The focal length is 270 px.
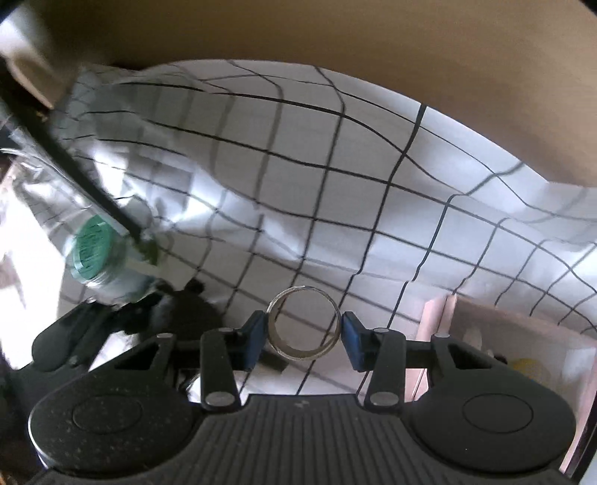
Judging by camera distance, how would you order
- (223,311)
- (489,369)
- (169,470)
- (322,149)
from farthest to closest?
(223,311) > (322,149) > (489,369) > (169,470)

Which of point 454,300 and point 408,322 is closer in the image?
point 454,300

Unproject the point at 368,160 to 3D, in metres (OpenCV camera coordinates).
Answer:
(0.045, -0.061, 0.178)

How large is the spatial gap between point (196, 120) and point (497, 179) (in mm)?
226

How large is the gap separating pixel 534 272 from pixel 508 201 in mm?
123

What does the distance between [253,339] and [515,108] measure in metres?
0.179

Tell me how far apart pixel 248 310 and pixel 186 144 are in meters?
0.164

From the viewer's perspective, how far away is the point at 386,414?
52mm

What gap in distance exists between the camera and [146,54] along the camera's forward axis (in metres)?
0.190

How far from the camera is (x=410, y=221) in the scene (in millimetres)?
200

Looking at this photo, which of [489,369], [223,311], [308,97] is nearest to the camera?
[489,369]

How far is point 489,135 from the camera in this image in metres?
0.135

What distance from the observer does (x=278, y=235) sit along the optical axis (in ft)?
0.744

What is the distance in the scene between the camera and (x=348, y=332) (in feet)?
0.383

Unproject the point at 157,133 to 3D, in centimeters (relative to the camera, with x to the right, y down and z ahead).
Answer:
(-15.3, -12.2, 24.2)

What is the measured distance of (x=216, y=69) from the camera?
130 mm

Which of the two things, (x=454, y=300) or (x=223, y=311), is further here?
(x=223, y=311)

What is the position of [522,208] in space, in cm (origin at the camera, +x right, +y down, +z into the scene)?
(12.5, -2.4, 12.0)

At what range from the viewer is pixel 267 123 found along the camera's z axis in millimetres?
184

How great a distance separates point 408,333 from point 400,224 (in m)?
0.097

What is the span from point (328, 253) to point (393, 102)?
0.451ft

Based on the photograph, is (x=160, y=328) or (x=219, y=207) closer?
(x=160, y=328)

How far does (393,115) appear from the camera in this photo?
0.120 meters
